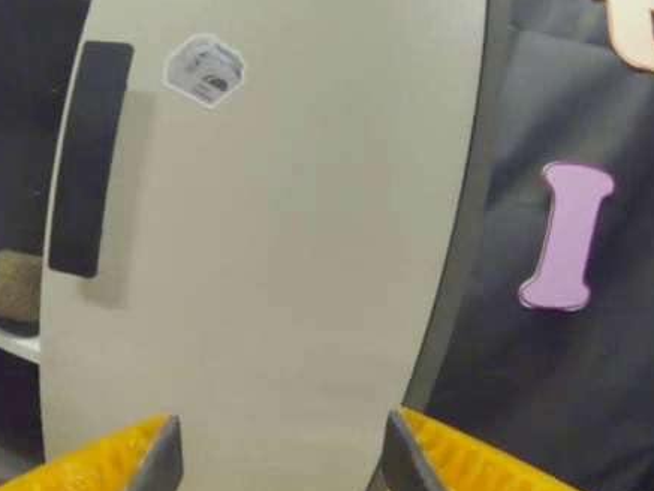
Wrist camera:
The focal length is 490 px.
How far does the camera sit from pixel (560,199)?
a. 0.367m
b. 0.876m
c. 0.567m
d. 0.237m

b. 0.876m

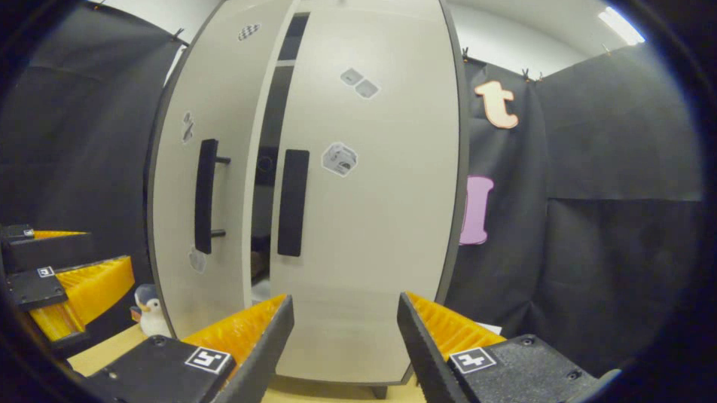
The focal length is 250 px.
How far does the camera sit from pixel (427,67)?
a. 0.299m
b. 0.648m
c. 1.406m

a. 0.299m

